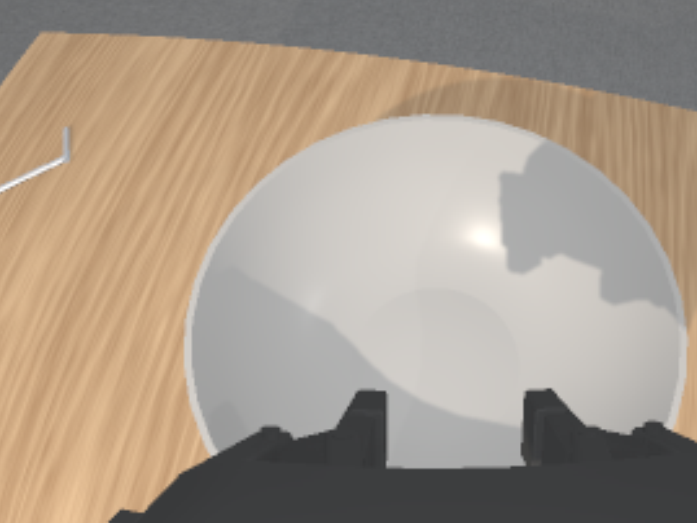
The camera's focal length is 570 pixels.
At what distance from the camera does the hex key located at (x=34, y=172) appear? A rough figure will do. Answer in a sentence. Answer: From where the picture was taken, the hex key located at (x=34, y=172) is about 339mm away.
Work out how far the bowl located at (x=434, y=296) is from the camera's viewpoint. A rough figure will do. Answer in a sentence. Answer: The bowl located at (x=434, y=296) lies at roughly 267mm from the camera.
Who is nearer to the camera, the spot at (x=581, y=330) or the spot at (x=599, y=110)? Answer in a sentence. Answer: Comparing the spot at (x=581, y=330) with the spot at (x=599, y=110), the nearer to the camera is the spot at (x=581, y=330).
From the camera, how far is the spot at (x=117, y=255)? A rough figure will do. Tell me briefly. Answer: The spot at (x=117, y=255) lies at roughly 305mm from the camera.
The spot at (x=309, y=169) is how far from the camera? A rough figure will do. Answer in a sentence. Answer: Seen from the camera, the spot at (x=309, y=169) lies at a depth of 244mm.
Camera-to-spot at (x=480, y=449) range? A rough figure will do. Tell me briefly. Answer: The spot at (x=480, y=449) lies at roughly 230mm from the camera.
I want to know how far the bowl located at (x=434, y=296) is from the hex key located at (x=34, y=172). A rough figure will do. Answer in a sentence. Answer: The direct distance between the bowl located at (x=434, y=296) and the hex key located at (x=34, y=172) works out to 269mm.
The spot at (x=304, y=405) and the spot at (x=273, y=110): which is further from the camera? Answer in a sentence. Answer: Of the spot at (x=304, y=405) and the spot at (x=273, y=110), the camera is farther from the spot at (x=273, y=110).
